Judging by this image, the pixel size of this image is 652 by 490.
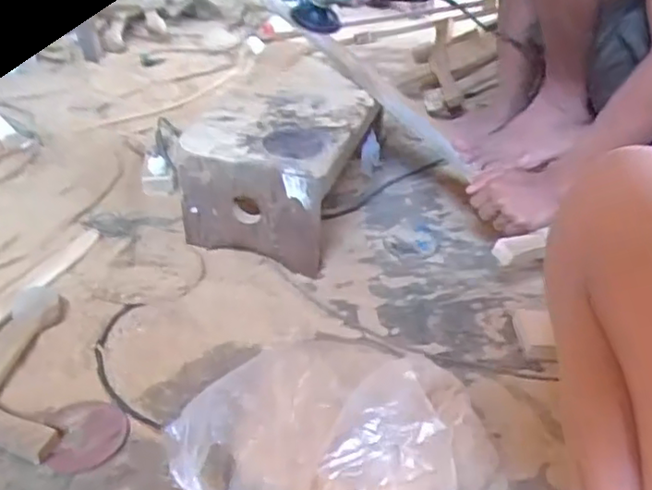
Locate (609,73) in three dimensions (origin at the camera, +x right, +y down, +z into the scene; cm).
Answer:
(36.9, -22.3, 85.6)

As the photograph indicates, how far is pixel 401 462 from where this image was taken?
0.64 m

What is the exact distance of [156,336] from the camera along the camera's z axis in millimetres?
871

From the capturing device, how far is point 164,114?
55.07 inches

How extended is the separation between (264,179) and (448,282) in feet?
1.07

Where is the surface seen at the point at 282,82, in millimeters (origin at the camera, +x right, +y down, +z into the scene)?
(-77, -283, 1145)

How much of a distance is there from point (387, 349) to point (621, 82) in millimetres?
469

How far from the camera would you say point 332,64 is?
115.2cm

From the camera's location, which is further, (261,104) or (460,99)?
(460,99)

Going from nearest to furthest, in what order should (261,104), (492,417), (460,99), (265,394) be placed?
1. (265,394)
2. (492,417)
3. (261,104)
4. (460,99)

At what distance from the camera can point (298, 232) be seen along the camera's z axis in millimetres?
988

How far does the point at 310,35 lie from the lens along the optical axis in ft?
3.92

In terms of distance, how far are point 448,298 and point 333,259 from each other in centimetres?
18.8

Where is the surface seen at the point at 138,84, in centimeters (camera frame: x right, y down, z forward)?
(-44.0, -37.5, 153.7)

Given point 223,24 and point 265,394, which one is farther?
point 223,24

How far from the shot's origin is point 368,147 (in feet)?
4.08

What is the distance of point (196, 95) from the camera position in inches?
58.78

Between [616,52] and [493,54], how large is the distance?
1.750ft

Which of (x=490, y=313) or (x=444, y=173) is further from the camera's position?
(x=444, y=173)

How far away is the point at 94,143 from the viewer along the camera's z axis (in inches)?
51.15

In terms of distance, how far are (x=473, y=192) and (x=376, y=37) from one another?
0.84 metres

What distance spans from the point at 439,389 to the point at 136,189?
67.3cm

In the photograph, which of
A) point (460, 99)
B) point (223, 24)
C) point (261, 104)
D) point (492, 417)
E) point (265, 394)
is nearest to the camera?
point (265, 394)
